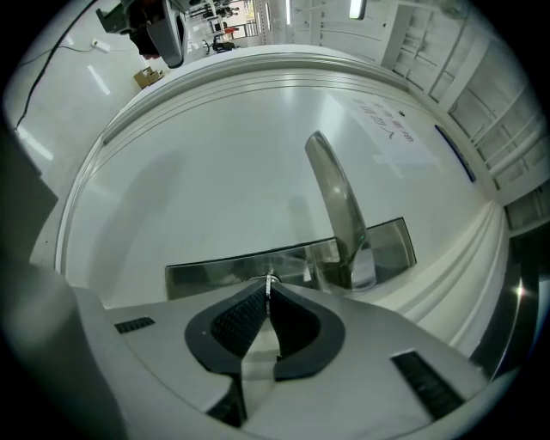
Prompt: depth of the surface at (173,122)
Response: Around 260 millimeters.

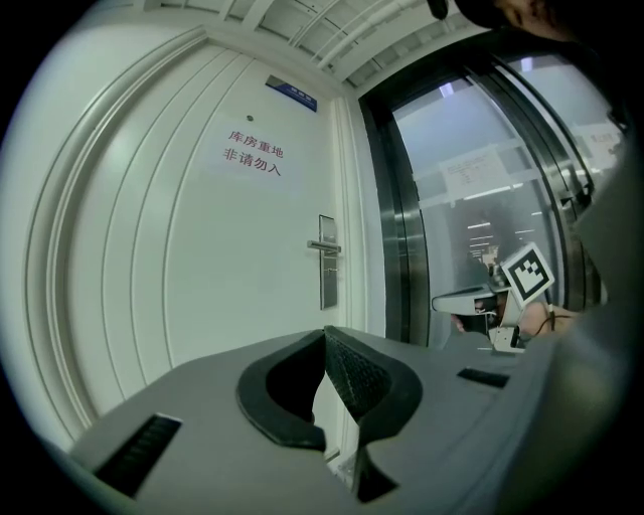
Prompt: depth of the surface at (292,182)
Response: Around 484 millimeters.

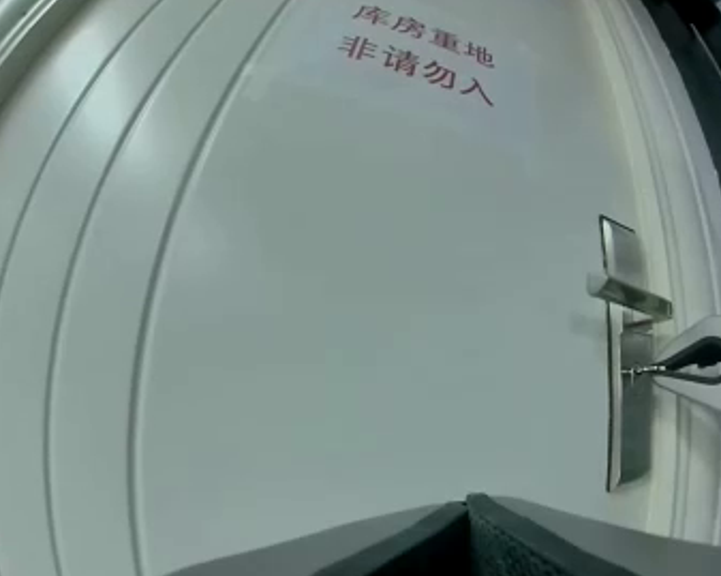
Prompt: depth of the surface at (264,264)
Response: Around 253 millimeters.

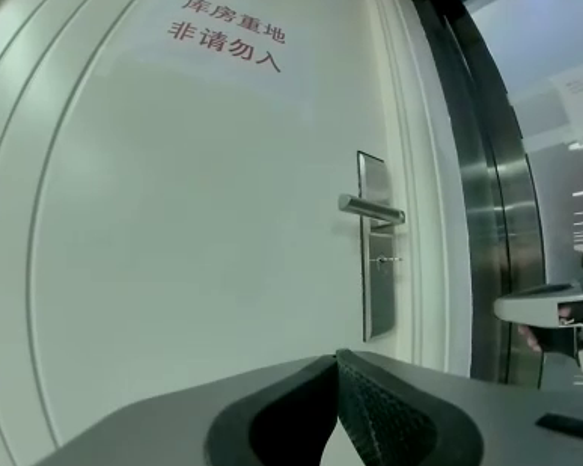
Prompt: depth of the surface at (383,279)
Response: Around 359 millimeters.

